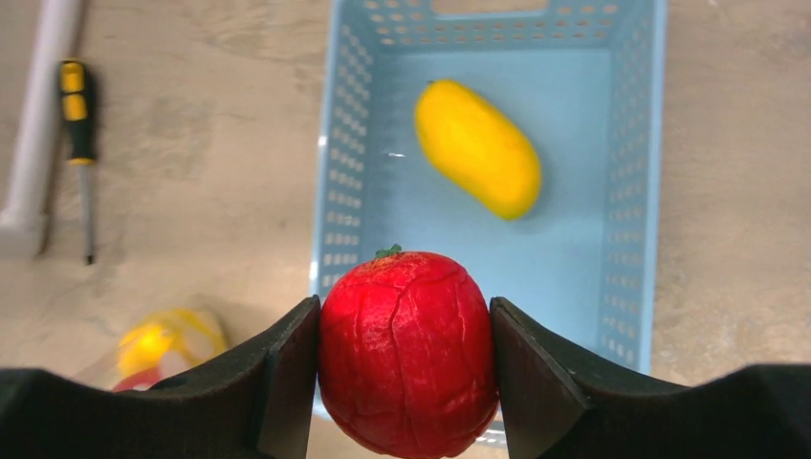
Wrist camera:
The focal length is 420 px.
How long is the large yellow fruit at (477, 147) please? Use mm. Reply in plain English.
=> 111 millimeters, roughly.
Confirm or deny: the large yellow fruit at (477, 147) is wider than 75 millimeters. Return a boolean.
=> False
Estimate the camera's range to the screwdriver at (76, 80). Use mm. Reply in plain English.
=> Close to 391 millimeters.
